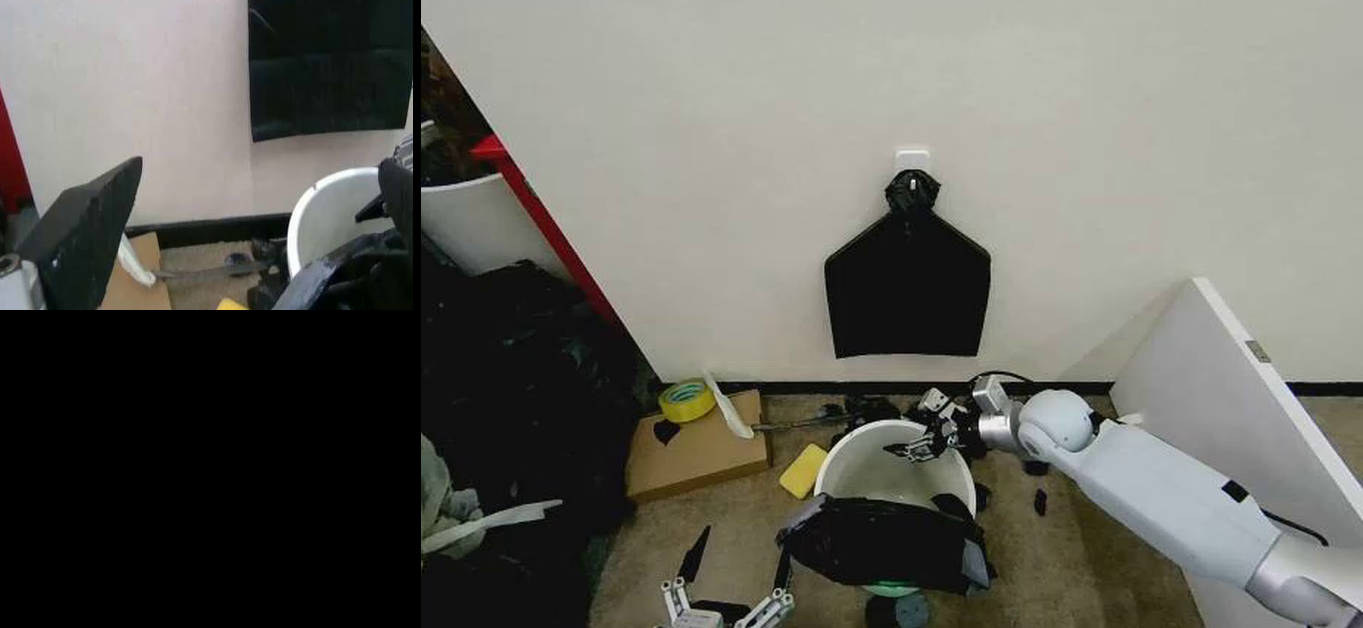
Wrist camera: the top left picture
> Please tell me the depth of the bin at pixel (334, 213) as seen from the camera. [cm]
37.2 cm
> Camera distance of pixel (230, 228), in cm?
68.9 cm
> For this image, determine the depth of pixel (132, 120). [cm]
60.0 cm
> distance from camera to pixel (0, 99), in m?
0.717 m
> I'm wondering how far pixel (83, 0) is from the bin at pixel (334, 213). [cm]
47.1 cm
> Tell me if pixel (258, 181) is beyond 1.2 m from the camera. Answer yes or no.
no
